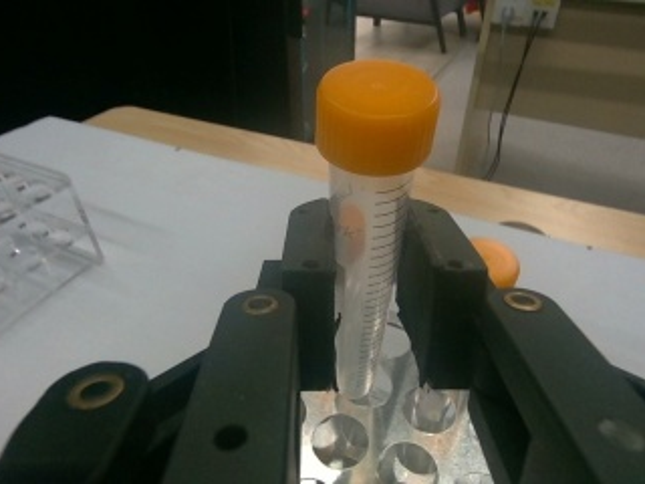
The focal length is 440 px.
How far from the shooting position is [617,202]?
5.165 feet

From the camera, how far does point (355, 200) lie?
80 mm

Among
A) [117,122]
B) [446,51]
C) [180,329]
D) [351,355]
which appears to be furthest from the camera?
[446,51]

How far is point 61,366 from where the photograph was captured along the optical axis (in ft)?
0.846

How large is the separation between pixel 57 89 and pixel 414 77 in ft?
3.646

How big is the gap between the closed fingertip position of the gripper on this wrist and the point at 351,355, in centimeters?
2.3

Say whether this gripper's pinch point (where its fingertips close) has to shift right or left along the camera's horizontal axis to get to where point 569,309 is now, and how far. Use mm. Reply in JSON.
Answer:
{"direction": "right", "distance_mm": 151}

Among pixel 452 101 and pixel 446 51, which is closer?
pixel 452 101

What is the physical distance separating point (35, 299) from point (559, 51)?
1.405m

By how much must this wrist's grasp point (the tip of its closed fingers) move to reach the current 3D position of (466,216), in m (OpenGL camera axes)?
(0.109, 0.028, -0.253)

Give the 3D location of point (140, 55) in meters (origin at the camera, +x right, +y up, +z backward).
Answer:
(-0.478, 0.490, -1.157)

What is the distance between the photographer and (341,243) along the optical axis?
89mm

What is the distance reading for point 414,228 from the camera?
0.090 metres

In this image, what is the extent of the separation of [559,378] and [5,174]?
0.344 metres

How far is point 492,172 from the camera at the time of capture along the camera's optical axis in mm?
1640

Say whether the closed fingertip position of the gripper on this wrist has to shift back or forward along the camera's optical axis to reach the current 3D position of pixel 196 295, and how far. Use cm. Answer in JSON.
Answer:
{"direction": "forward", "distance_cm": 18.8}

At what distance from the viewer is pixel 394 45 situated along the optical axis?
10.724 ft

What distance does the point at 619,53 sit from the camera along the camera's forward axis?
116.4 centimetres

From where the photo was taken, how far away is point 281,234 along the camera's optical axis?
35.1 centimetres

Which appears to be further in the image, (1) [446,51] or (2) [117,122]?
(1) [446,51]

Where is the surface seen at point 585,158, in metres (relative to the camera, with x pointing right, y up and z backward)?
(1.128, 0.359, -1.837)

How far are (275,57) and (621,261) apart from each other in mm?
1300

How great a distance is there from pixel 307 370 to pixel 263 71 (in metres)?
1.472

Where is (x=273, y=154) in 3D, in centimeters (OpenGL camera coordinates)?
(-5.5, 9.9, -49.7)

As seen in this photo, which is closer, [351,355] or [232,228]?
[351,355]

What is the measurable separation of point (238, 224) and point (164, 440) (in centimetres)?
30.6

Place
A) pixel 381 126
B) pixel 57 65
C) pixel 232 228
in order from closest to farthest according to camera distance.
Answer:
1. pixel 381 126
2. pixel 232 228
3. pixel 57 65
